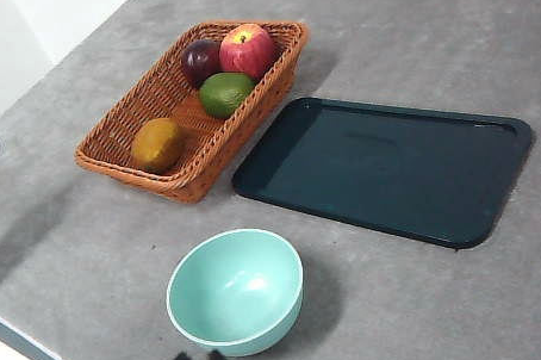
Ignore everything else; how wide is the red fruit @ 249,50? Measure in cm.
6.9 centimetres, roughly.
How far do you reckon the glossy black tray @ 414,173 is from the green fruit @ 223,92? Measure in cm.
Around 23.9 centimetres, point to point.
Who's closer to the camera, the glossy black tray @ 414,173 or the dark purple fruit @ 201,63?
It looks like the glossy black tray is nearer.
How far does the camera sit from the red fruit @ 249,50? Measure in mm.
Close to 647 millimetres.
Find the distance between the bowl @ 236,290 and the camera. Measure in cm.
It's 50.5 centimetres away.
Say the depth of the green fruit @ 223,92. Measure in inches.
25.1 inches.
